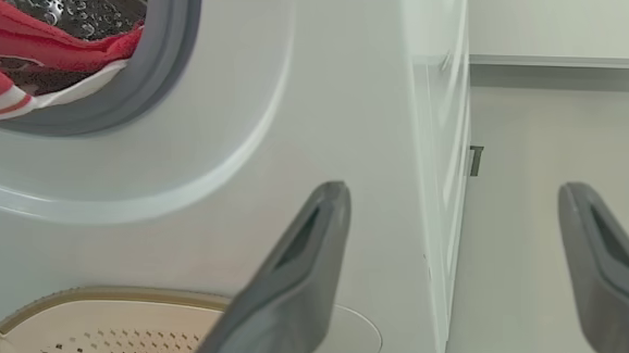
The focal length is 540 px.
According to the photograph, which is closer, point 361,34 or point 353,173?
point 361,34

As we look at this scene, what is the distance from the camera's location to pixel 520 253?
24.56 inches

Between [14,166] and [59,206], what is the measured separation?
0.045 meters

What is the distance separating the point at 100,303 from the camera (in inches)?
20.05

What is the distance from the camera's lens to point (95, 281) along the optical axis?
515 millimetres

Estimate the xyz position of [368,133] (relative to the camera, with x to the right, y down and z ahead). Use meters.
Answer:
(0.034, -0.028, 0.342)

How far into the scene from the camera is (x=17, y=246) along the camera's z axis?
1.679 ft

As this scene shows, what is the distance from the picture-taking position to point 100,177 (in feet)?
1.494

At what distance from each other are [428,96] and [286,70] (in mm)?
103

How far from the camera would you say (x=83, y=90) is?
1.321ft

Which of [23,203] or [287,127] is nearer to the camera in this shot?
[287,127]

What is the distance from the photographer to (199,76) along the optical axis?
0.375m

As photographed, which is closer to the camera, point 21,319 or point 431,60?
point 431,60

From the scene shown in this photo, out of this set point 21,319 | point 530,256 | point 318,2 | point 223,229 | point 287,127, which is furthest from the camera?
point 530,256

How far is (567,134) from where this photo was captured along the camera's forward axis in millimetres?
809

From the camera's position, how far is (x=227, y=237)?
0.435 metres

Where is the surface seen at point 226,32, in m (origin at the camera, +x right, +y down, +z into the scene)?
(-0.052, -0.089, 0.349)

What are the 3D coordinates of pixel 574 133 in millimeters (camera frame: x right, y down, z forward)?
(421, -74, 811)

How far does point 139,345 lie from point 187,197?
0.189m

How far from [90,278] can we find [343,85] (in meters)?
0.315

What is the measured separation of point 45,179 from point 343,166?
0.835 feet

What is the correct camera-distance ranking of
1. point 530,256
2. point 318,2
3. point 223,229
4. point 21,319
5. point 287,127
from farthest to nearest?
point 530,256, point 21,319, point 223,229, point 287,127, point 318,2

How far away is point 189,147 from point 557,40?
0.668 m
